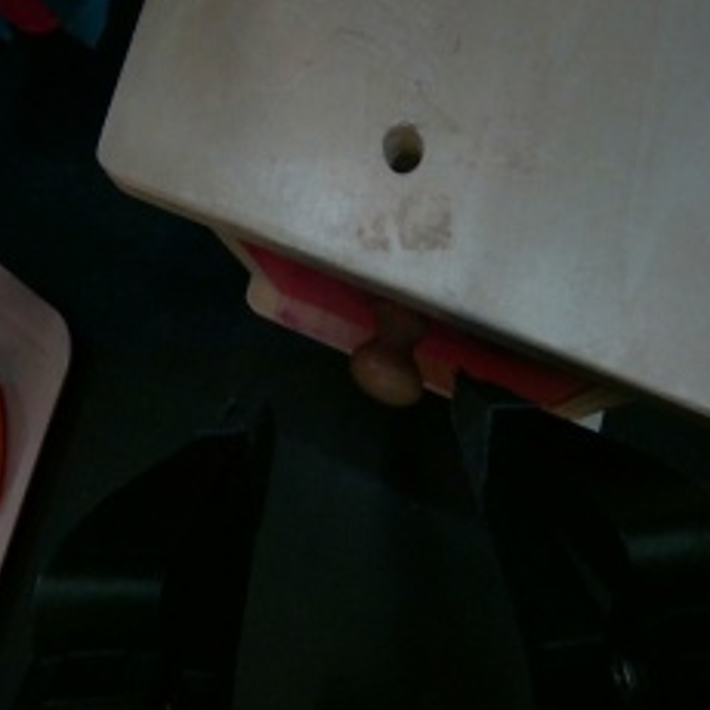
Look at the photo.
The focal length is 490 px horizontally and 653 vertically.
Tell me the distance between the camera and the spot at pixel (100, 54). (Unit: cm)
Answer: ~25.4 cm.
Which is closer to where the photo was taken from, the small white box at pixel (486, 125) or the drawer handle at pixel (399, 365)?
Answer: The small white box.
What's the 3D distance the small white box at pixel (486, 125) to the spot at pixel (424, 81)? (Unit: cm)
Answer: ~1.5 cm.
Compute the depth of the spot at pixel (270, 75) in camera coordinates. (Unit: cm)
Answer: ~11.0 cm.
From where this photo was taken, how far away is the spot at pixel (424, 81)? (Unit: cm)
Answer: ~10.6 cm.
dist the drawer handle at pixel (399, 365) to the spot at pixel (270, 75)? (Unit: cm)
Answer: ~7.6 cm.
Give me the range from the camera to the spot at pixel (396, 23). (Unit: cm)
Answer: ~10.8 cm.
